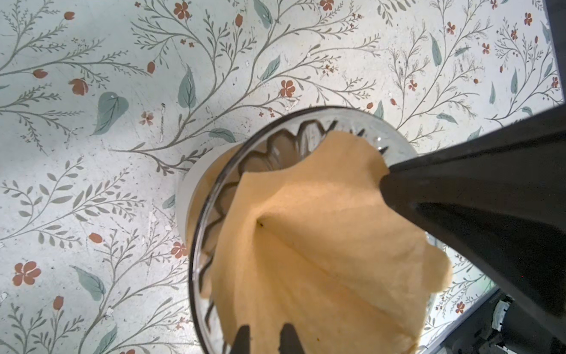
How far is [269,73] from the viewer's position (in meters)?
0.261

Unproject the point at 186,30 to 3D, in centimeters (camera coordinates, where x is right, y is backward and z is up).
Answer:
(-8.0, -23.1, 11.2)

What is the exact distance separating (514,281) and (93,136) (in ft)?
0.817

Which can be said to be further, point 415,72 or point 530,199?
point 415,72

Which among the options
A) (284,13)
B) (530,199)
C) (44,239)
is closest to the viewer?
(530,199)

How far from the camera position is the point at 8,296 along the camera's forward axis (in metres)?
0.188

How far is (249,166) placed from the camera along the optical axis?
101 mm

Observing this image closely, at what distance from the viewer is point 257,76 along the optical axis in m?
0.257

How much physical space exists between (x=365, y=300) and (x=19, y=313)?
0.233 metres

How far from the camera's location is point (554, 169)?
2.84 inches

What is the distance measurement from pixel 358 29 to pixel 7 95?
301mm

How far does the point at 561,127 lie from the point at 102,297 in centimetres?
26.7

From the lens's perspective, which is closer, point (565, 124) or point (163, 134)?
point (565, 124)

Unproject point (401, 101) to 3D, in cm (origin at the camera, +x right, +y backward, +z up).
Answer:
(12.8, -32.5, 7.7)

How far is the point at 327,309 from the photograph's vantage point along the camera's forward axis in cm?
13.7

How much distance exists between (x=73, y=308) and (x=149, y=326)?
0.186 feet

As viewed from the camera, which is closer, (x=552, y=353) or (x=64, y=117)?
(x=64, y=117)

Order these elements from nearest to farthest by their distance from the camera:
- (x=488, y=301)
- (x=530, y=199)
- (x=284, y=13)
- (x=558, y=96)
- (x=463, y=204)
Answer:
(x=530, y=199)
(x=463, y=204)
(x=284, y=13)
(x=488, y=301)
(x=558, y=96)

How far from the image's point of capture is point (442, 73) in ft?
1.142

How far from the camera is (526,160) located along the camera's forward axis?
80 millimetres

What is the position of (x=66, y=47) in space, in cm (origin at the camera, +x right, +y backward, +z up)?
(-15.7, -19.8, 8.7)

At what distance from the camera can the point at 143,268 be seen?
22.3cm

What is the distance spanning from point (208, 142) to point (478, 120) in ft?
1.097
